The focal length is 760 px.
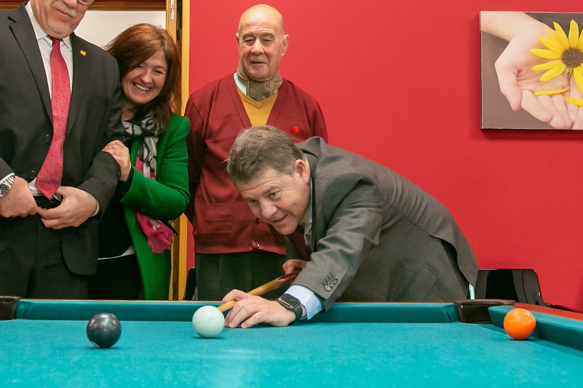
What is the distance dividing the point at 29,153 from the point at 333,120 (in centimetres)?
189

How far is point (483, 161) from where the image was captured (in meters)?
3.86

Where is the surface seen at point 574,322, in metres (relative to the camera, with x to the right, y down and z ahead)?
(0.57, 0.26, 1.55)

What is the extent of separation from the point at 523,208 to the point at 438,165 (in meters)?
0.48

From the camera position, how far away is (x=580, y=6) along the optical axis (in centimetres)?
393

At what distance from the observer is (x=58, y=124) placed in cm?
231

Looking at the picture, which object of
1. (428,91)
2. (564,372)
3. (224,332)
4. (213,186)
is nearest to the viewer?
(564,372)

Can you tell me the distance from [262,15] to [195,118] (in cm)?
46

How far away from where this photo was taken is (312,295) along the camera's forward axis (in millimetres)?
1882

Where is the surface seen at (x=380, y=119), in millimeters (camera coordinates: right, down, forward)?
(443, -369, 3849)

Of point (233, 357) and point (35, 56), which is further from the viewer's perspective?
point (35, 56)

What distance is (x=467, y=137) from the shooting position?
386 centimetres

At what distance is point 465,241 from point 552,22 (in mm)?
1880

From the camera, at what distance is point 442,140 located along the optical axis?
3.85 metres

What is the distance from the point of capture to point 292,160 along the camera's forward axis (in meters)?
2.07

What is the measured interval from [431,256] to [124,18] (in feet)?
9.42

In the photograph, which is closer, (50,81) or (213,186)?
(50,81)

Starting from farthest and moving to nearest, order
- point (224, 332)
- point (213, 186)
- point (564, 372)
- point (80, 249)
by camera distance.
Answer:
point (213, 186) > point (80, 249) > point (224, 332) > point (564, 372)

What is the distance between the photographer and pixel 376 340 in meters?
1.59

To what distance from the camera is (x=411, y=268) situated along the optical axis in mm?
2261

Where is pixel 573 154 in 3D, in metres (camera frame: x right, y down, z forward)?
(1.40, -0.19, 3.87)

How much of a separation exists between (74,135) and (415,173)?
6.52ft

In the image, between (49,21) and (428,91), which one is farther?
(428,91)
